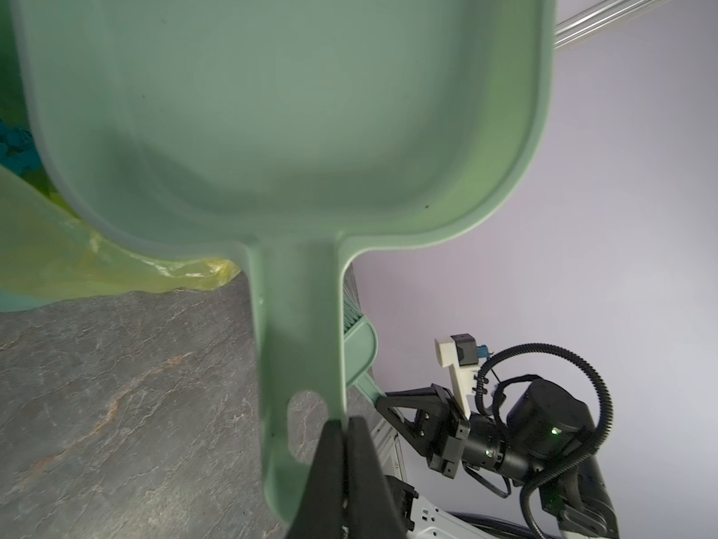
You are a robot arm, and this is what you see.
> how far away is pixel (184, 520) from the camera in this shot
I'd estimate 34.8 cm.
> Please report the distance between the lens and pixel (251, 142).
Maybe 11.0 cm.
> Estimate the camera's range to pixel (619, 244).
It's roughly 66.0 cm from the lens.
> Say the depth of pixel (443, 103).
The camera is 10.3 cm from pixel (443, 103).
